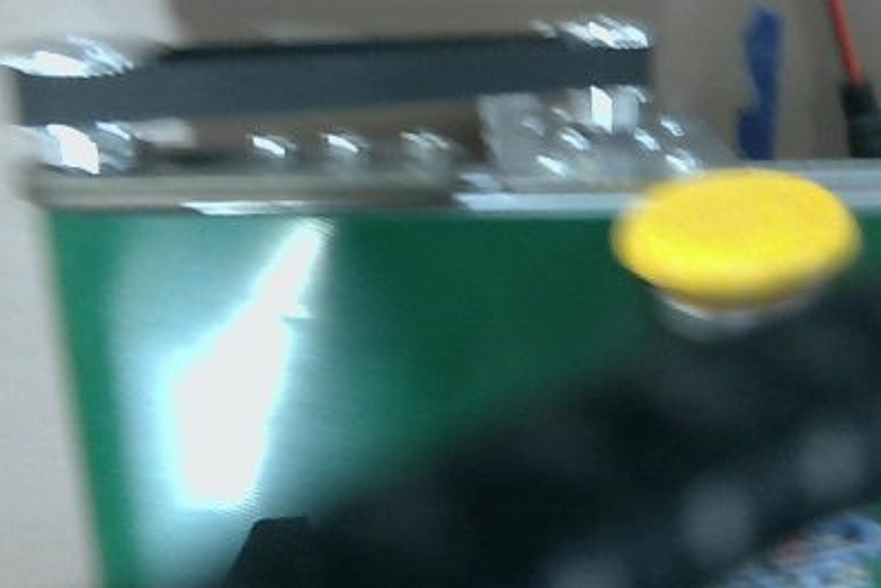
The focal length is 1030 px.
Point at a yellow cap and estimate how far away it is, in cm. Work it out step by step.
Position in the image: (739, 237)
Edges: (615, 249), (857, 227)
Apparent size = sqrt((857 - 615)**2 + (249 - 227)**2) = 243 px
Physical size ~ 4.5 cm
Depth = focal length * physical size / apparent size = 1030 * 4.5 / 243 = 19.1 cm
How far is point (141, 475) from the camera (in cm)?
20.3
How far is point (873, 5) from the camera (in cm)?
25.3
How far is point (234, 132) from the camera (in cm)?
19.5
